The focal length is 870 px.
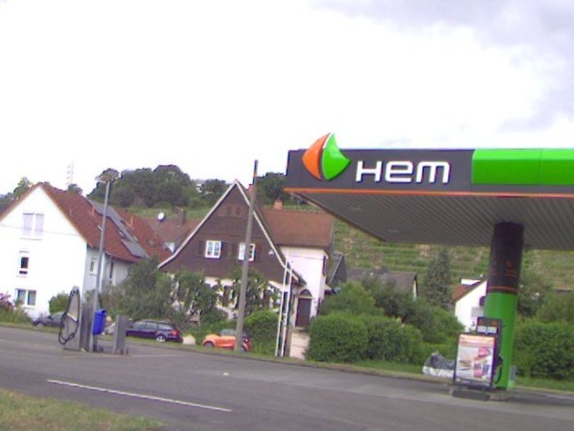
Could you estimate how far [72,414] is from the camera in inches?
345

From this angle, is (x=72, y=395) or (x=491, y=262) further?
(x=491, y=262)

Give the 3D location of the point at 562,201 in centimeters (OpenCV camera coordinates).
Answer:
(606, -21, 2131)

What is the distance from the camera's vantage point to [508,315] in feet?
80.8

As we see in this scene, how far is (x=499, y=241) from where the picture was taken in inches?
980

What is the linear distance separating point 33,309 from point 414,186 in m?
46.0

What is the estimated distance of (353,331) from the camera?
52.6 m

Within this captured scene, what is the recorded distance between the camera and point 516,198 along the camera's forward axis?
21299 mm

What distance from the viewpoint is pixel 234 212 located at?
59579 millimetres

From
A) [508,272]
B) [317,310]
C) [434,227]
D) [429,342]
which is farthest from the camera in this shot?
[429,342]

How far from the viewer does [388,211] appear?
2483 centimetres

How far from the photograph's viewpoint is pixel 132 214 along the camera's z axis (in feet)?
252

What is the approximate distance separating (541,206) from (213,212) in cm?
3918

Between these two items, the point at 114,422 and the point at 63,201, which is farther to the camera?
the point at 63,201

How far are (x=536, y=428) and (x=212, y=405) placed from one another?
18.2 feet

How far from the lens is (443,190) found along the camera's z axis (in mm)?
21326

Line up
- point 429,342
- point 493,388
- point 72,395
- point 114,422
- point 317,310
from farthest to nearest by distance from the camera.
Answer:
point 429,342 → point 317,310 → point 493,388 → point 72,395 → point 114,422

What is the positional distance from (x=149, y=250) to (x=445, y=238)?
45619mm

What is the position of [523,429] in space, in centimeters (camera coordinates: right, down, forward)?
(359, 319, 1395)

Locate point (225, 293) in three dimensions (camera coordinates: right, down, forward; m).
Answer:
(-4.22, 5.02, 59.24)

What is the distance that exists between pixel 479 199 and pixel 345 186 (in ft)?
10.1

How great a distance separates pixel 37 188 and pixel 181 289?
569 inches

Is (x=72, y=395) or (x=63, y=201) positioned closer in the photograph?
(x=72, y=395)
